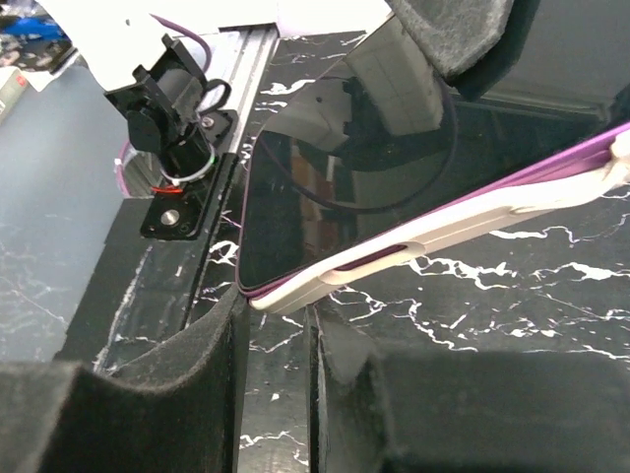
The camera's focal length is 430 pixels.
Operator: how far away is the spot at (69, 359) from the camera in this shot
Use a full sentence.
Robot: In this image, the depth of the spot at (69, 359) is roughly 15.4 inches.
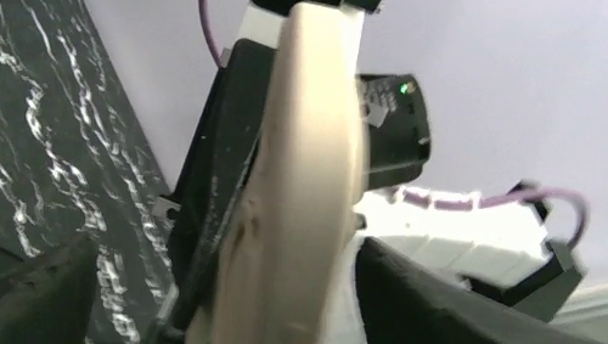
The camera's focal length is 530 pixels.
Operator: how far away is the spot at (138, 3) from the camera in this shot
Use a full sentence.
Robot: In this image, the depth of the spot at (138, 3) is roughly 28.3 inches.
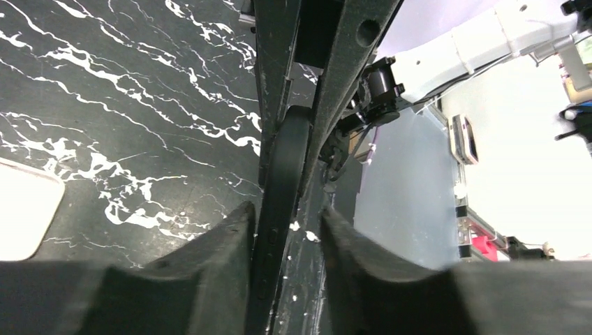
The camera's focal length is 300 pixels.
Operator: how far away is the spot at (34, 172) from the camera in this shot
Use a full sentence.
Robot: In this image, the depth of the spot at (34, 172) is roughly 10.0 inches.
